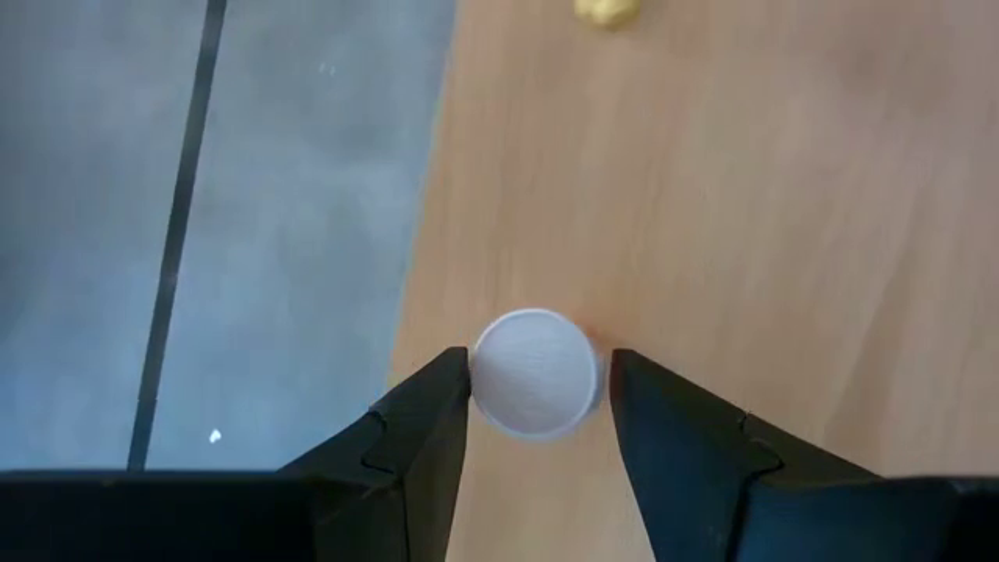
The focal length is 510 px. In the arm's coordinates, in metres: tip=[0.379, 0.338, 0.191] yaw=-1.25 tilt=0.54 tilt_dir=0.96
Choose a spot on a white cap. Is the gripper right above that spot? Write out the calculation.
White cap: pixel (533, 370)
Going straight down, the gripper lands at: (549, 373)
Offset right in the image ~ 0.000 m
Offset up in the image ~ 0.001 m
Image right, in the arm's axes = (cos(yaw), sin(yaw)) = (cos(-1.25), sin(-1.25)) = (0.315, -0.949)
Image up, in the arm's axes = (-sin(yaw), cos(yaw)) = (0.949, 0.315)
Move = offset right * image right + offset up * image up = 0.000 * (0.315, -0.949) + 0.001 * (0.949, 0.315) = (0.001, 0.000) m
Target = tip + move = (0.379, 0.338) + (0.001, 0.000) = (0.380, 0.338) m
Length of the move = sqrt(0.001**2 + 0.000**2) = 0.001 m
Lined up (within 0.02 m)? 0.001 < 0.02, so yes
